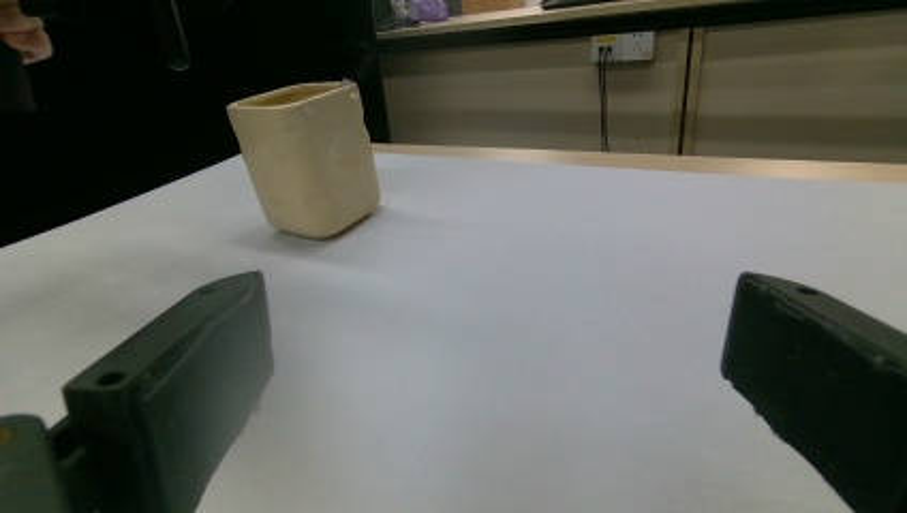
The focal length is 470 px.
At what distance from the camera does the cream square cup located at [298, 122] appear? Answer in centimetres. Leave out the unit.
32.5
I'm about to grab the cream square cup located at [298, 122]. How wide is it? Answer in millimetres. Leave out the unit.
98
